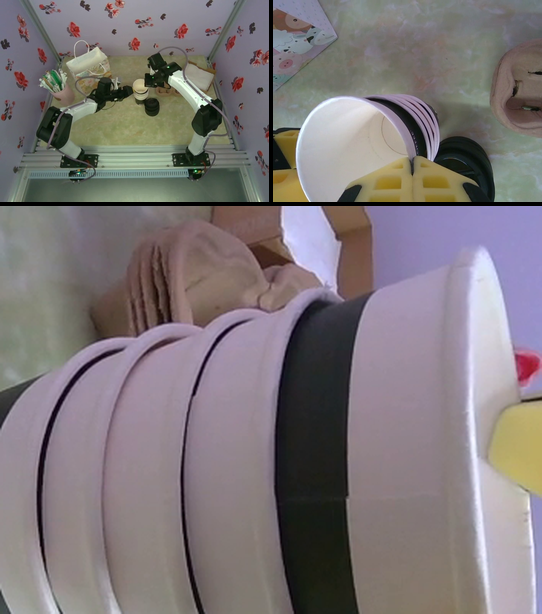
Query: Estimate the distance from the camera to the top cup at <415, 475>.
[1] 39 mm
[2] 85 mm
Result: 2
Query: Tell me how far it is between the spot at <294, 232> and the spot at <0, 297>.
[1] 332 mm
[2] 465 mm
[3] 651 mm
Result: 1
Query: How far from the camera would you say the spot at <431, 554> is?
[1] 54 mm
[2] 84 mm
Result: 2
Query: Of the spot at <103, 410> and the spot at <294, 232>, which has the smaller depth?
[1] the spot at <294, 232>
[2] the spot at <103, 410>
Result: 2
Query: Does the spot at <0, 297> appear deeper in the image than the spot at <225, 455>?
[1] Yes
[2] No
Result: 1
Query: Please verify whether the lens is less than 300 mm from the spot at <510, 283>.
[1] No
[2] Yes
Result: 1
